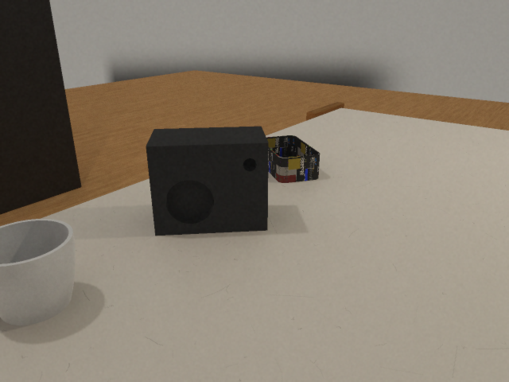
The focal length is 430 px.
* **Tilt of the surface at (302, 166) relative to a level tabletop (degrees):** 90°
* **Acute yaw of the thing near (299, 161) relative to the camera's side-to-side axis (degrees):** 74°
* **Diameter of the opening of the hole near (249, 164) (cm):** 1.3cm
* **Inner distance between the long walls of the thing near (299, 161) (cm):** 5.6cm
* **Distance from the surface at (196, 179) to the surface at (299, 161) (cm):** 18.9cm
